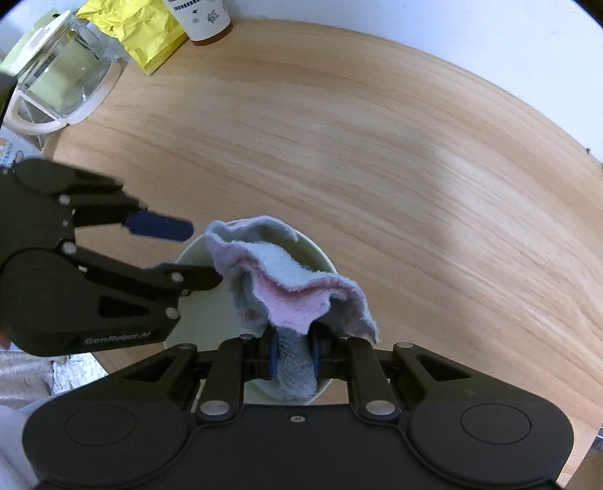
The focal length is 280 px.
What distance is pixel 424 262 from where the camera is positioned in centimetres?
20.7

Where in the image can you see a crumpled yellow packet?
(139, 34)

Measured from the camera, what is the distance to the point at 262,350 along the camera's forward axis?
0.096m

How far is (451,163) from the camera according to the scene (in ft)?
0.696

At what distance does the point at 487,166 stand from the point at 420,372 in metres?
0.222

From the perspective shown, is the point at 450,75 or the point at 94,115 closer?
the point at 450,75

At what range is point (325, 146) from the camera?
0.238 meters

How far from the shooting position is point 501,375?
177 millimetres

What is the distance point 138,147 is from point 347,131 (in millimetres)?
259

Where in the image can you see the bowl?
(196, 323)

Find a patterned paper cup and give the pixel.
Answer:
[203, 19]

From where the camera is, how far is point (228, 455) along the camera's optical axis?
0.135 ft

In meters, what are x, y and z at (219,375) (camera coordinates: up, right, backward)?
(-0.031, -0.024, -0.069)

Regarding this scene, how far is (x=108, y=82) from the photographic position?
31.7cm

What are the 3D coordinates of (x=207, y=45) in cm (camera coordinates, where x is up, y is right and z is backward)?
(32.2, -14.7, -30.4)

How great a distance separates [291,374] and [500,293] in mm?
182

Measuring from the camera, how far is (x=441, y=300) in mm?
199

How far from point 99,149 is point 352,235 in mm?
384

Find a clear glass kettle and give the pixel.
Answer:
(63, 71)

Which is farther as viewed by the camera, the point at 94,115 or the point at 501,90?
the point at 94,115
